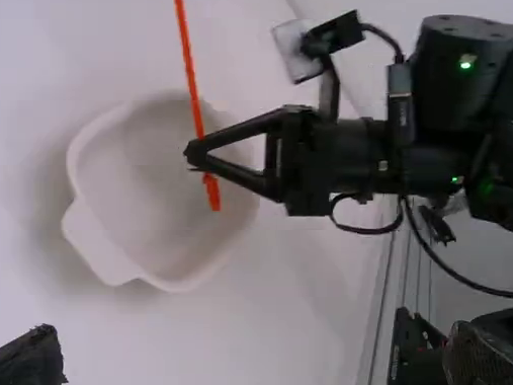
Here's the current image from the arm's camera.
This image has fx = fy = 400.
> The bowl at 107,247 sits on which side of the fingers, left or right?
left
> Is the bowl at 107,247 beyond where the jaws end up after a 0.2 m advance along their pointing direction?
no
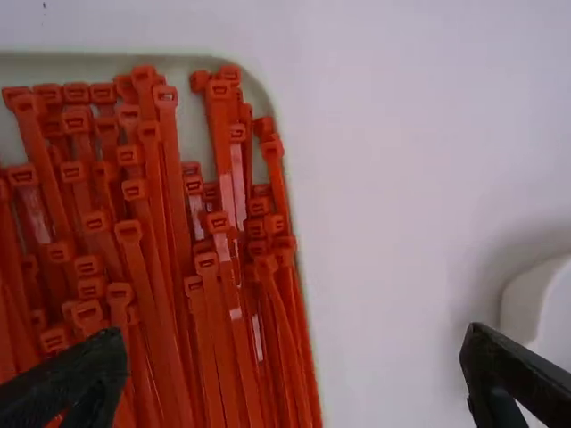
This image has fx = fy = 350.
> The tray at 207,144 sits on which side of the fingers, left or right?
left
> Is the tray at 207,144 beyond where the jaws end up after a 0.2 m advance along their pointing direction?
no
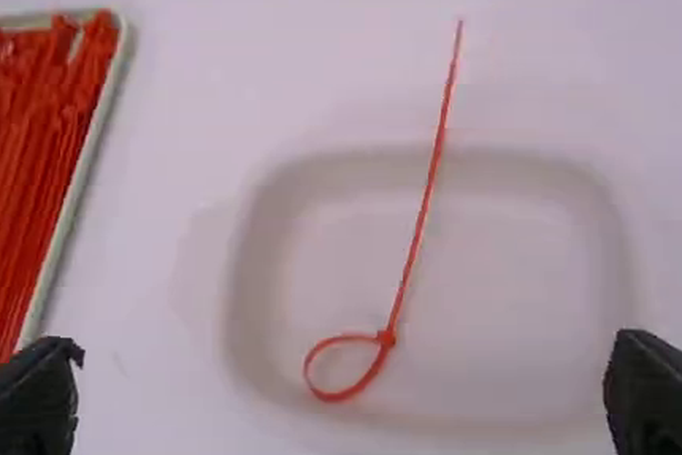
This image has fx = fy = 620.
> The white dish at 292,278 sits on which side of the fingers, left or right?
left
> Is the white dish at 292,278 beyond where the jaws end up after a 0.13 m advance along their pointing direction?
yes
